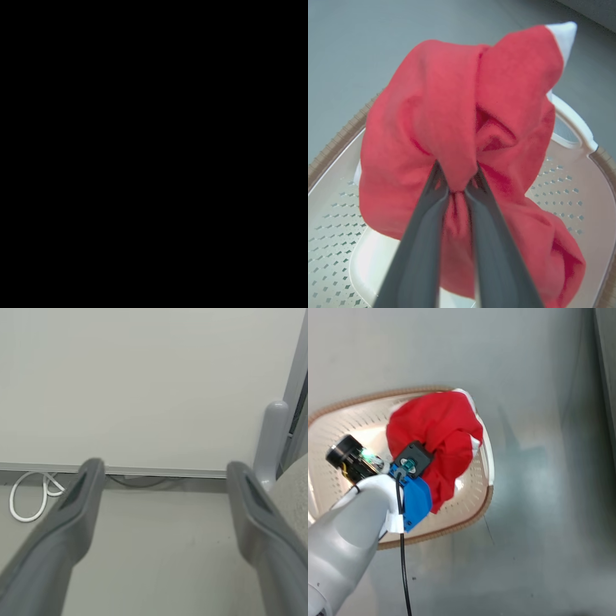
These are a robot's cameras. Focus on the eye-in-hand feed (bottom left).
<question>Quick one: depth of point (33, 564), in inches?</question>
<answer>It's roughly 2.8 in from the lens.</answer>
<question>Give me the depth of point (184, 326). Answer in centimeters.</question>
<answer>I'd estimate 46.9 cm.</answer>
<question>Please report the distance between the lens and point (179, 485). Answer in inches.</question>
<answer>Point (179, 485) sits about 28.1 in away.</answer>
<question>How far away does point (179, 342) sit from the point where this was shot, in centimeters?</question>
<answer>Looks like 48.4 cm.</answer>
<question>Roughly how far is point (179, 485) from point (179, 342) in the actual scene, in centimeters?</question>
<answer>Close to 33.6 cm.</answer>
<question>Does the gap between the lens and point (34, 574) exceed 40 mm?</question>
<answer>yes</answer>
